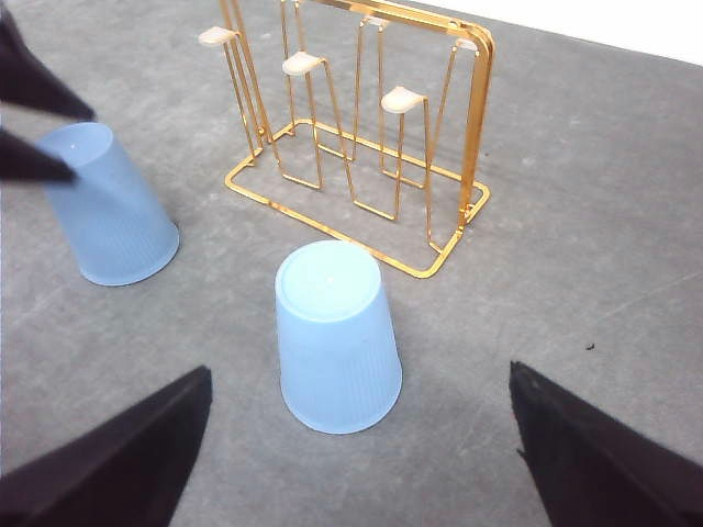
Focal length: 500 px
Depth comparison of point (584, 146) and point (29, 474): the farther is point (584, 146).
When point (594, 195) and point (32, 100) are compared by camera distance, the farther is point (594, 195).
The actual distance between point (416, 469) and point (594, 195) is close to 29.7cm.
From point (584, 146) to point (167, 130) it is 43.7cm.
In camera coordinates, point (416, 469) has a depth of 30.1cm.
